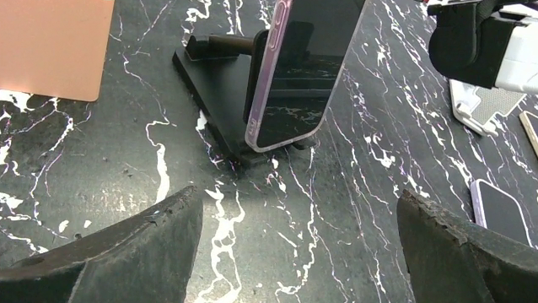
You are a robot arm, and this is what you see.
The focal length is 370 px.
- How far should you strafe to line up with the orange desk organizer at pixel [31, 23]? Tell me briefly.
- Close to 5.7 in to the left.
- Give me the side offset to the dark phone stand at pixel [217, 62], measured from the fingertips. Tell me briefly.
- 3.0 in to the left, more or less.
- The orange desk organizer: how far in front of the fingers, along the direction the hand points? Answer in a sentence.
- That'd be 3.7 in.
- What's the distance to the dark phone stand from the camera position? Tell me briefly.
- Maybe 12.8 in.
